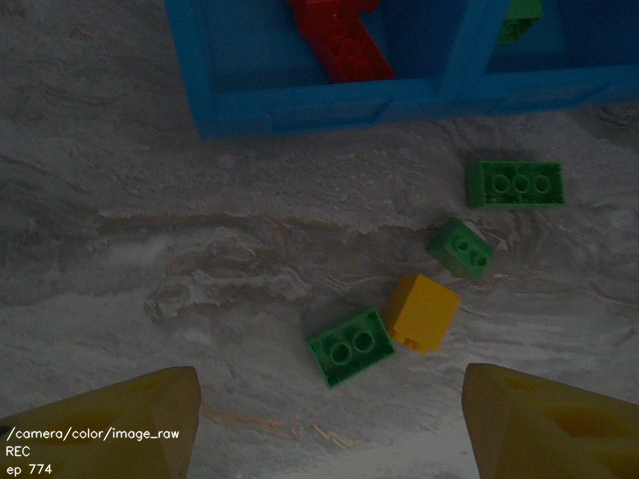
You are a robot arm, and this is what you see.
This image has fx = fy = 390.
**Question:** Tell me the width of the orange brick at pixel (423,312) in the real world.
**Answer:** It measures about 4.2 cm.

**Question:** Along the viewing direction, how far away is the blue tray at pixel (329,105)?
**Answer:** 22.1 cm from the camera.

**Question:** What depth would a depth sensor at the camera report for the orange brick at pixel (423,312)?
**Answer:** It's 24.0 cm away.

